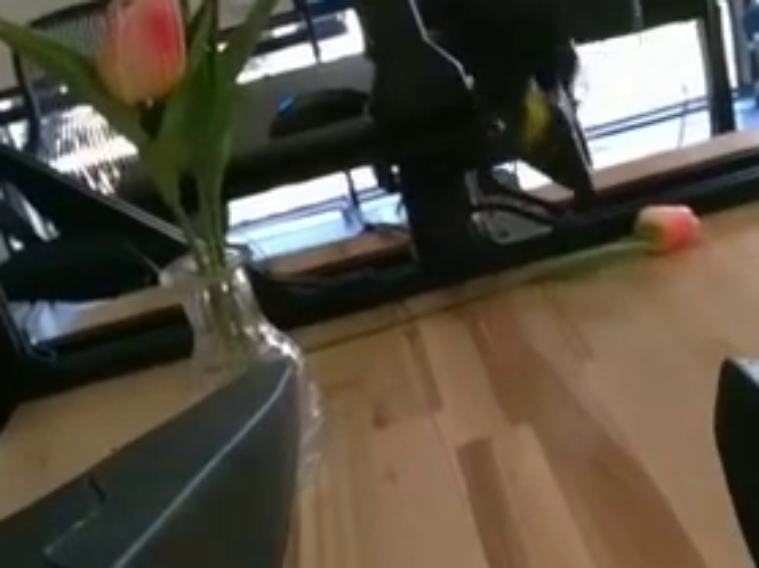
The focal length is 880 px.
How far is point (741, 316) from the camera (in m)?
0.551
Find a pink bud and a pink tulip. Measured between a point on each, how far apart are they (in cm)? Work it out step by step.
Pink bud: at (667, 226), depth ≈ 65.4 cm
Pink tulip: at (140, 58), depth ≈ 37.1 cm
Difference across the image ≈ 30.2 cm
Depth difference = 65.4 − 37.1 = 28.3 cm
Straight-line distance = √(difference across the image² + depth difference²) = √(30.2² + 28.3²) = 41.4 cm
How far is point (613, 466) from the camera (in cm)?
44.2
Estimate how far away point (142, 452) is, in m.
0.078
